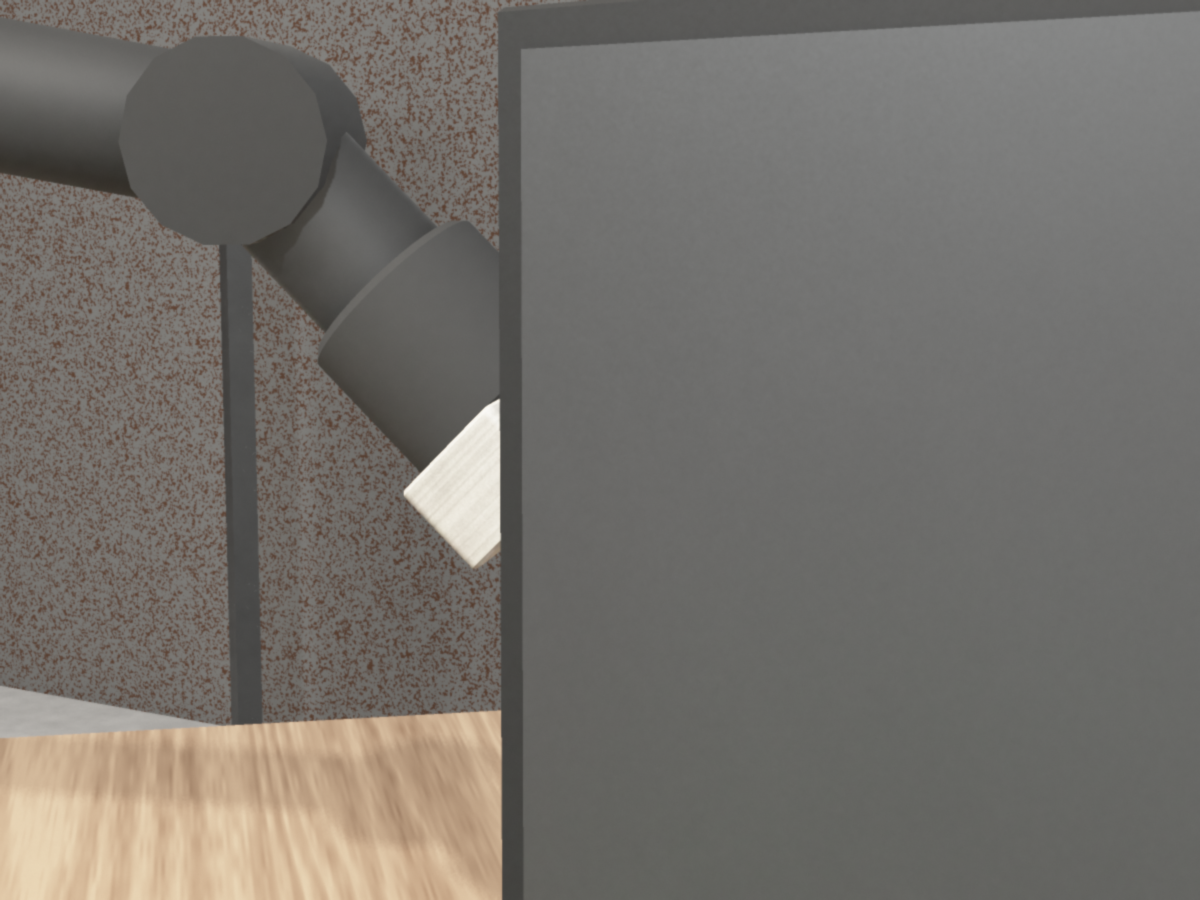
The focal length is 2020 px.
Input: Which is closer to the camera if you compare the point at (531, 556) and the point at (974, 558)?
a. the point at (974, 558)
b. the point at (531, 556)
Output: a.
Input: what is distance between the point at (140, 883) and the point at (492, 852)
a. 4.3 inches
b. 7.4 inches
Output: b.
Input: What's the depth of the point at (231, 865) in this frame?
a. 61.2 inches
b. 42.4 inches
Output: b.
